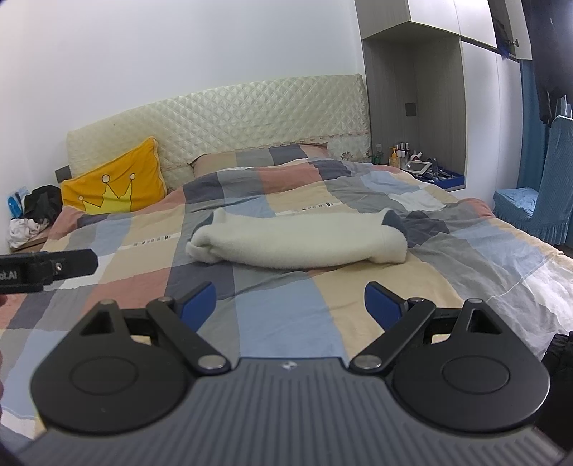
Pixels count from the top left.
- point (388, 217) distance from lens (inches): 22.8
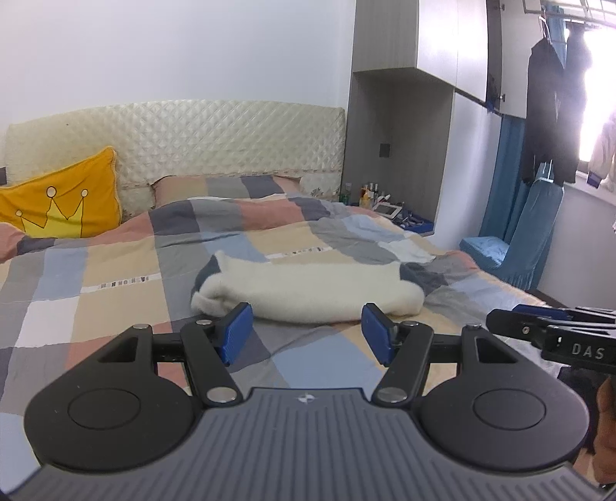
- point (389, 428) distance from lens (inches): 1.9
